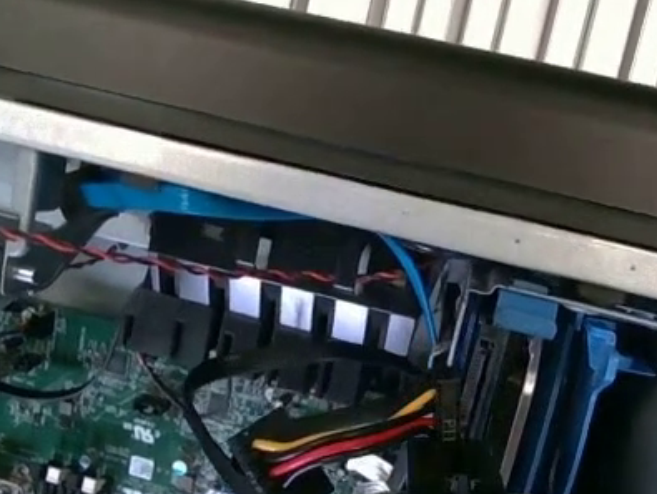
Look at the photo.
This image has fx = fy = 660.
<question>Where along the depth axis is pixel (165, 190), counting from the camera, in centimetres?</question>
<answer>18.3 centimetres or so.</answer>
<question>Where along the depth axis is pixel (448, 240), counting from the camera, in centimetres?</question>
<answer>15.7 centimetres or so.</answer>
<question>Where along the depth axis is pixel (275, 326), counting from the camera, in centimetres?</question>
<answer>25.2 centimetres or so.</answer>
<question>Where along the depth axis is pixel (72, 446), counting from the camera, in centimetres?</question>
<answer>36.8 centimetres or so.</answer>
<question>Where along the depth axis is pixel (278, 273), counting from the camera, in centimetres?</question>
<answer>22.6 centimetres or so.</answer>
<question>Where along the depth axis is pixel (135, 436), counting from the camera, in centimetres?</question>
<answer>35.9 centimetres or so.</answer>
